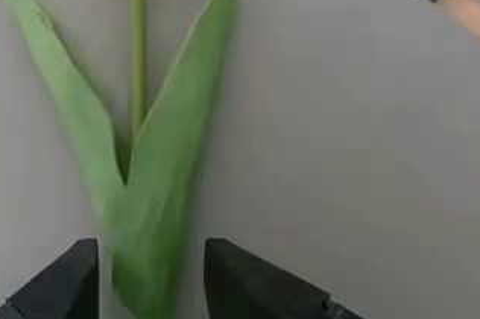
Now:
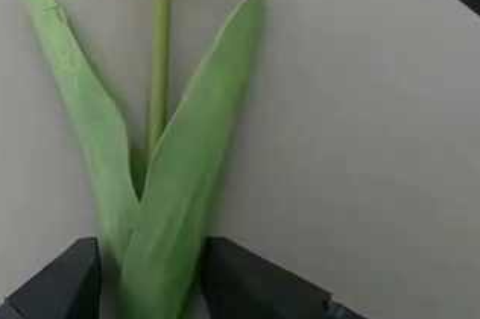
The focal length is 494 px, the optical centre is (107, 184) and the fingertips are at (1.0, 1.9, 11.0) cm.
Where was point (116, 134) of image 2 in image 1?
[102, 128]
